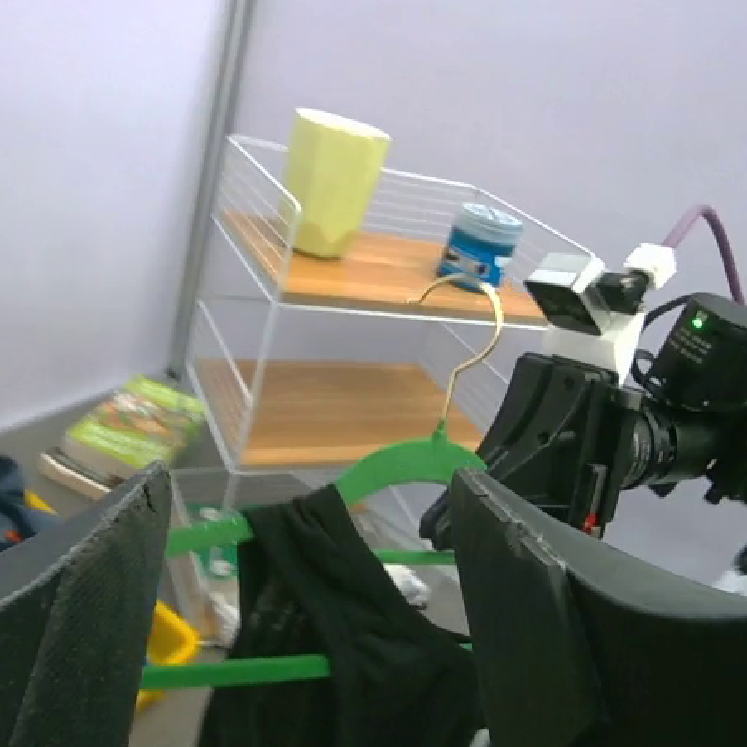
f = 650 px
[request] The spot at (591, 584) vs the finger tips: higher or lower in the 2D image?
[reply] Lower.
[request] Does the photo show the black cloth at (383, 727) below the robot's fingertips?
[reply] Yes.
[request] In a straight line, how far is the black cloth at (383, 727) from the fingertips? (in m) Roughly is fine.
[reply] Around 0.23m.
